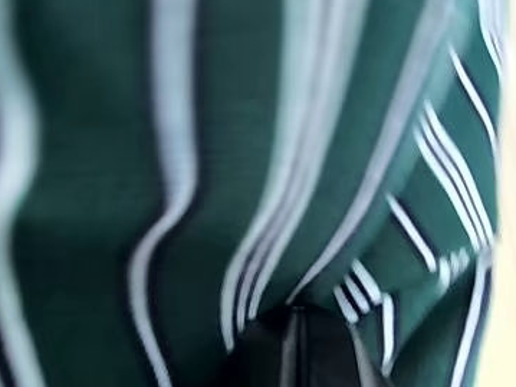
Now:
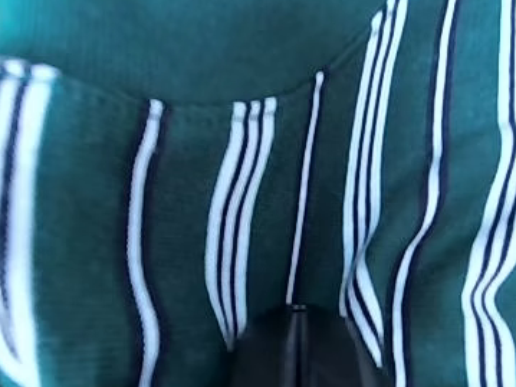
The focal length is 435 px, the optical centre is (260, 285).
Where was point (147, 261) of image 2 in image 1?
moved
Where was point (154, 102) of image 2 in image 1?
moved
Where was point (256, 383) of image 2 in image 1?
on the gripper
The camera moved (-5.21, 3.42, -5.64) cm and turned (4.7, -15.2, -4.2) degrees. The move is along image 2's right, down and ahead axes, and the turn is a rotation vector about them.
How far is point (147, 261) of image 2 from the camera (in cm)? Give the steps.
In image 1: it moved, so can't triangulate
Estimated depth ≈ 7.4 cm
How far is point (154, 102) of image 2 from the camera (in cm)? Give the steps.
In image 1: it moved, so can't triangulate
Estimated depth ≈ 7.2 cm
